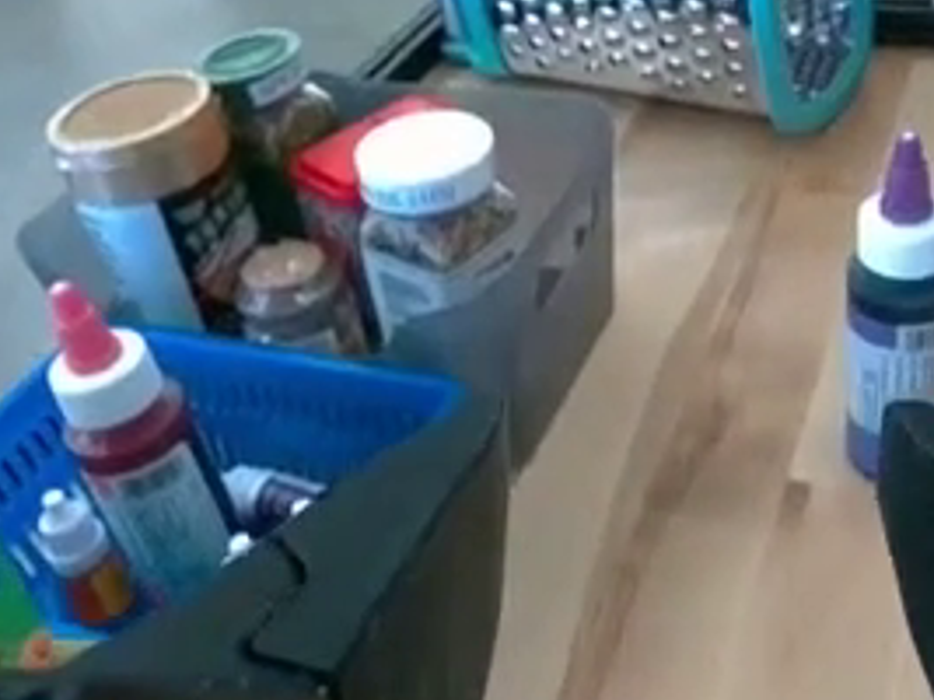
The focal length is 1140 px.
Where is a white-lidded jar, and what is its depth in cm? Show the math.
Position in the image: (439, 232)
Edge pixels: (400, 116), (459, 303)
Size in the image = √((459 − 400)² + (303 − 116)²) = 196 px
Physical size ≈ 6.5 cm
Distance = focal length × physical size / size in the image = 1140 × 6.5 / 196 = 37.8 cm
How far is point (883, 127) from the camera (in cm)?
55.1
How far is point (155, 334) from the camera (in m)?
0.389
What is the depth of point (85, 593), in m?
0.352
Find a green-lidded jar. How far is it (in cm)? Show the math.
Position in the image: (253, 64)
Edge pixels: (238, 146), (333, 110)
Size in the image = √((333 − 238)² + (146 − 110)²) = 102 px
Physical size ≈ 4.0 cm
Distance = focal length × physical size / size in the image = 1140 × 4.0 / 102 = 44.7 cm
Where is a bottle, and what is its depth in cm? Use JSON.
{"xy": [907, 271], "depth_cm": 32.3}
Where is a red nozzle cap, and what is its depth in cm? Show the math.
Position in the image: (89, 351)
Edge pixels: (50, 292), (104, 369)
Size in the image = √((104 − 50)² + (369 − 292)²) = 94 px
Physical size ≈ 2.5 cm
Distance = focal length × physical size / size in the image = 1140 × 2.5 / 94 = 30.3 cm
